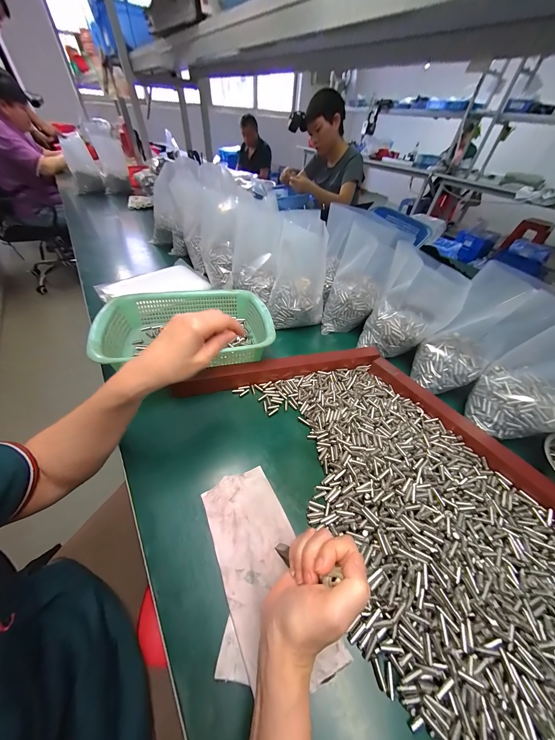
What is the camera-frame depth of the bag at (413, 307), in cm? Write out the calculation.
Edges: (430, 256), (387, 358)
Real size across the line of sight ≈ 21.5 cm
Size in pixels = √((430 - 387)² + (358 - 256)²) = 111 px
Focal length ≈ 230 px
Distance = focal length · real size / size in pixels = 230 · 21.5 / 111 = 44.5 cm
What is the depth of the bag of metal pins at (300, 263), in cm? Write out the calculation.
Edges: (301, 210), (293, 328)
Real size across the line of sight ≈ 26.4 cm
Size in pixels = √((301 - 293)² + (328 - 210)²) = 118 px
Distance = focal length · real size / size in pixels = 230 · 26.4 / 118 = 51.5 cm
